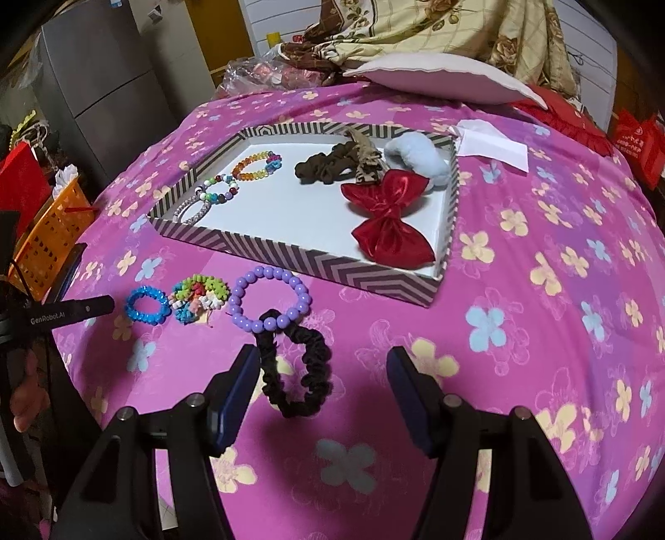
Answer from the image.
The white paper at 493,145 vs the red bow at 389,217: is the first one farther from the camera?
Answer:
yes
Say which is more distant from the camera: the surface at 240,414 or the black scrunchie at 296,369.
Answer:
the black scrunchie at 296,369
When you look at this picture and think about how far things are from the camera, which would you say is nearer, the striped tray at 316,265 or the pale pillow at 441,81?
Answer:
the striped tray
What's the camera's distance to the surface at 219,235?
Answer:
roughly 0.209 metres
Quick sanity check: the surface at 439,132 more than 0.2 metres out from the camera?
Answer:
yes
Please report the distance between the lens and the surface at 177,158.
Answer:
roughly 0.457 metres
